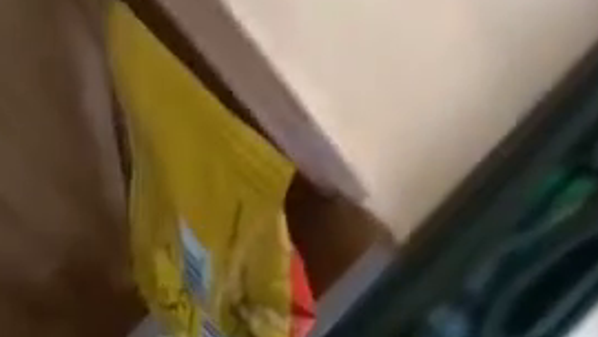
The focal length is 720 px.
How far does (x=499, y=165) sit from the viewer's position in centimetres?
24.2

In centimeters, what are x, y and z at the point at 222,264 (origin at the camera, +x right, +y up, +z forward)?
(-1.1, -1.4, 10.2)

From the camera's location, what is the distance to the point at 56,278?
6.75 inches

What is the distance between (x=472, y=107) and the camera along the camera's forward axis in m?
0.230

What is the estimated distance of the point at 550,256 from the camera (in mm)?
251

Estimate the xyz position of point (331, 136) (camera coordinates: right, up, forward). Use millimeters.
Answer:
(8, 8, 203)

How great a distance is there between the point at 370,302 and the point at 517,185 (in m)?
0.060

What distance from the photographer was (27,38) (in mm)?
151

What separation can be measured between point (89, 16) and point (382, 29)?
0.081 m

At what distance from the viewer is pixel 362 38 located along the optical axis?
19.9 cm

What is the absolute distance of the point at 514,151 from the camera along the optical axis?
0.243 meters

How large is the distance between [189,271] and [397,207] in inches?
4.84

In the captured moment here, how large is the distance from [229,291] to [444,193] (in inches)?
5.80

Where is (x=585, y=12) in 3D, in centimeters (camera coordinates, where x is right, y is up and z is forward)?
(8.8, 4.7, 24.1)

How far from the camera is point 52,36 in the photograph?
15.3 centimetres

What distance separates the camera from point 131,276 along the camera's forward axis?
18.2cm
